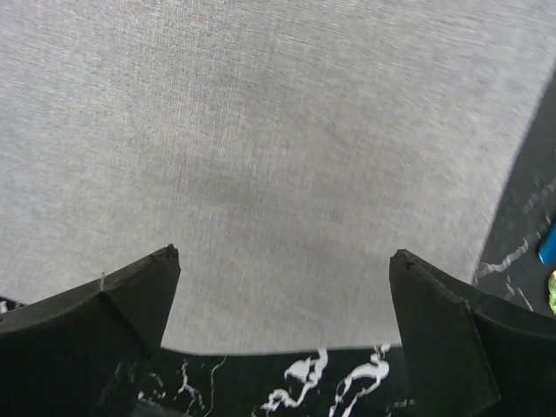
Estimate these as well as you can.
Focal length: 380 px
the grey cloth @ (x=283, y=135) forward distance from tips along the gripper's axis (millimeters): 79
